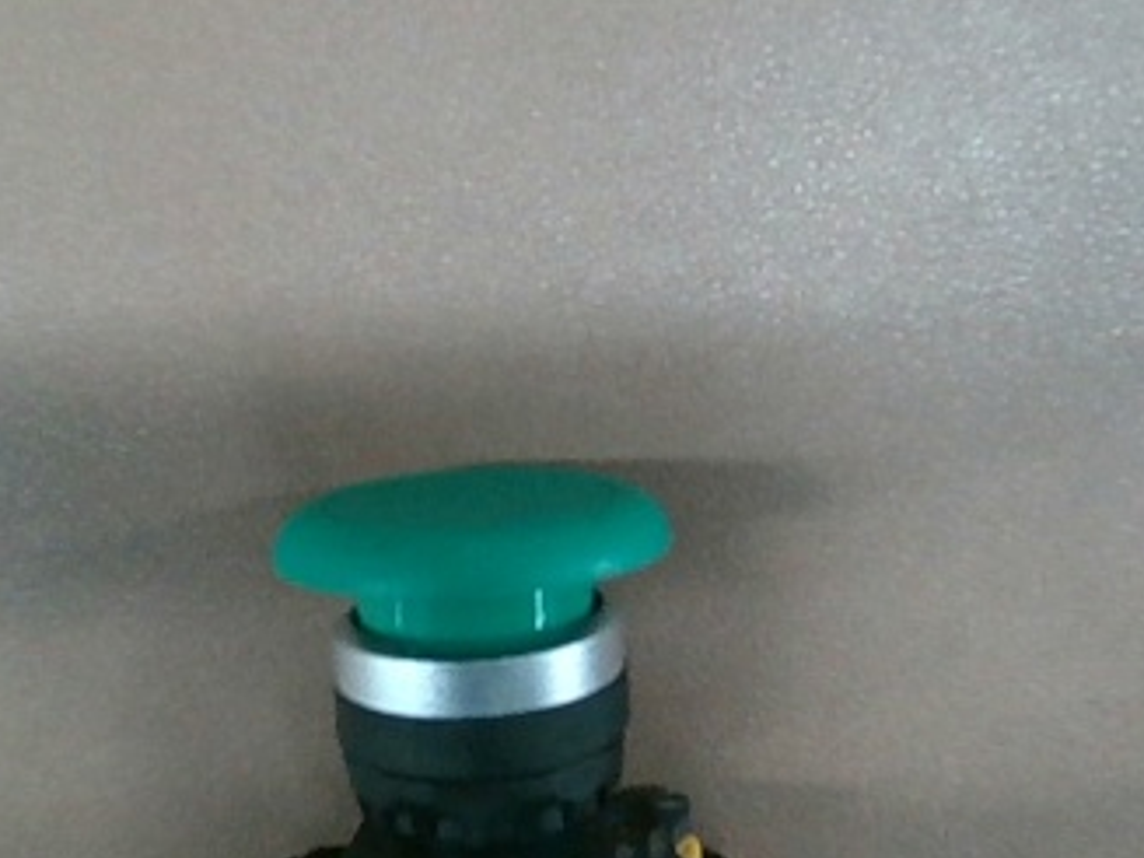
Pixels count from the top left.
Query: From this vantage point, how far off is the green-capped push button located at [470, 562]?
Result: It's 12.5 centimeters away.
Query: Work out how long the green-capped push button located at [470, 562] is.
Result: 3.6 centimeters end to end.
